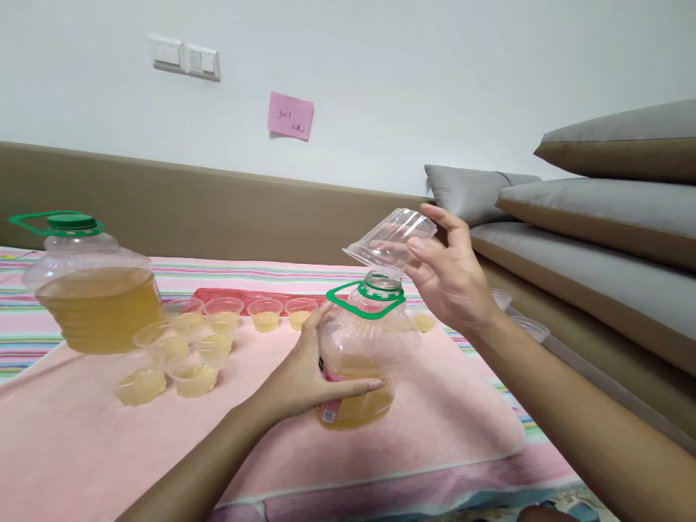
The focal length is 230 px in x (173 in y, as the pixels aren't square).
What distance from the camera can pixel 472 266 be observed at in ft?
0.664

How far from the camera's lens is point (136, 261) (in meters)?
0.369

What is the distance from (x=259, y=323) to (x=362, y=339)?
1.062 ft

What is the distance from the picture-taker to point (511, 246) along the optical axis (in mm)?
641

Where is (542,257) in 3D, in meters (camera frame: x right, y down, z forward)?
(0.480, -0.012, 0.567)

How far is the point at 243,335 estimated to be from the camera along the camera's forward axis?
1.584ft

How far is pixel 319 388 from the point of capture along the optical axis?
0.236m

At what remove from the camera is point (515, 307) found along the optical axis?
60.6 centimetres

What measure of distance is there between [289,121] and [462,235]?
87.1cm

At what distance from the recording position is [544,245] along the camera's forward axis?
0.578 meters

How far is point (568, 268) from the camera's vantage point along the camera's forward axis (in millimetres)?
501

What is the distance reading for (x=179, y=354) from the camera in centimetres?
38.3

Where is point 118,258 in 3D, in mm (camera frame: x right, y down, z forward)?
(-337, -4, 345)

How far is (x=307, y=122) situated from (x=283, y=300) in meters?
0.787

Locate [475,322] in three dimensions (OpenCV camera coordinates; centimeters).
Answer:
(10.8, 7.0, 19.4)
